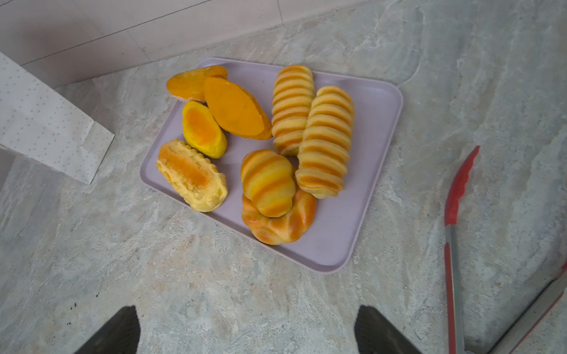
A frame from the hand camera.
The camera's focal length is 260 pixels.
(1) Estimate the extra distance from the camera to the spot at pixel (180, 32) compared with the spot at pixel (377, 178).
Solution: 17.3 centimetres behind.
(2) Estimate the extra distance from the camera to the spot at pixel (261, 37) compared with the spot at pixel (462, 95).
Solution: 13.0 centimetres behind.
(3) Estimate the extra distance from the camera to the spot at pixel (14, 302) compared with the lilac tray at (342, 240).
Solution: 7.5 centimetres behind.
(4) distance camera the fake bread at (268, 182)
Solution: I'd estimate 32.0 centimetres.
